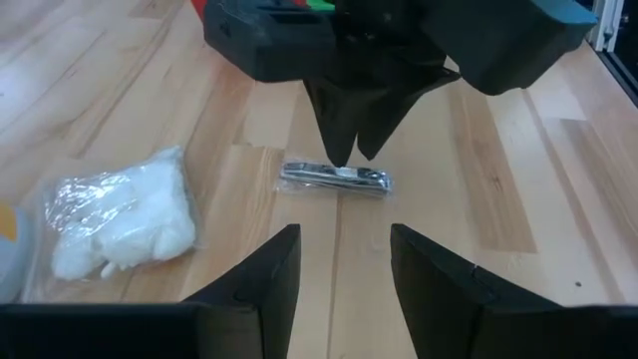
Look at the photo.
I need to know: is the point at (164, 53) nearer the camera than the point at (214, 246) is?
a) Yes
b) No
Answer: b
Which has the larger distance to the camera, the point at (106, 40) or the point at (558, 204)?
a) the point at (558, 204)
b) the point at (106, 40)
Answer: b
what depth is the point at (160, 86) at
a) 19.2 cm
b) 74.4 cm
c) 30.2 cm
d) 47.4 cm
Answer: c
